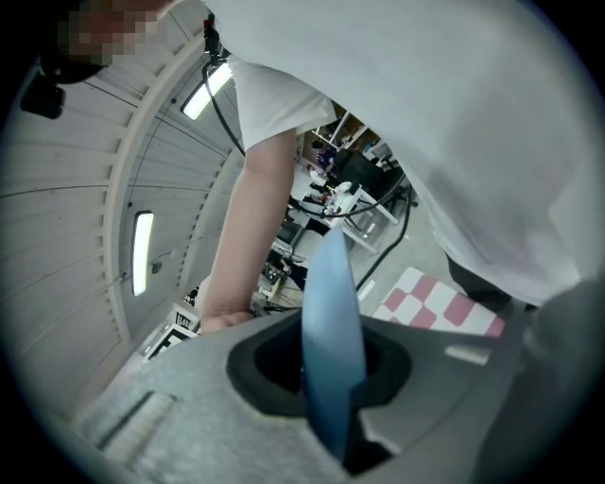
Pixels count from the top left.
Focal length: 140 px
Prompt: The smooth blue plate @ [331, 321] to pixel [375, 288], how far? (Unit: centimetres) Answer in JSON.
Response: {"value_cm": 174.5}

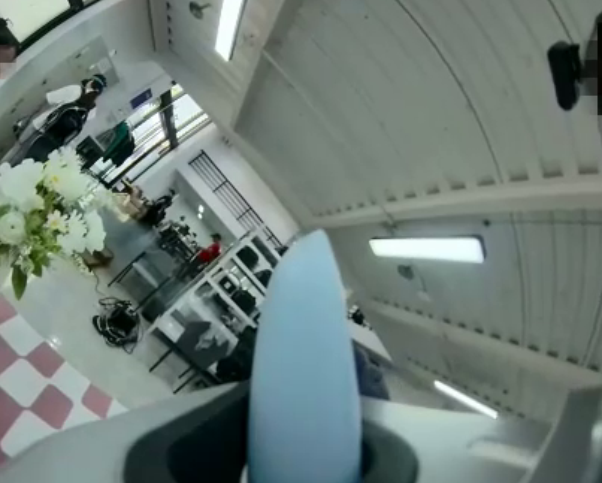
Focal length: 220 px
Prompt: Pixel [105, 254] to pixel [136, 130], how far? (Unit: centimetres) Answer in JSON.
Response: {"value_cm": 390.1}

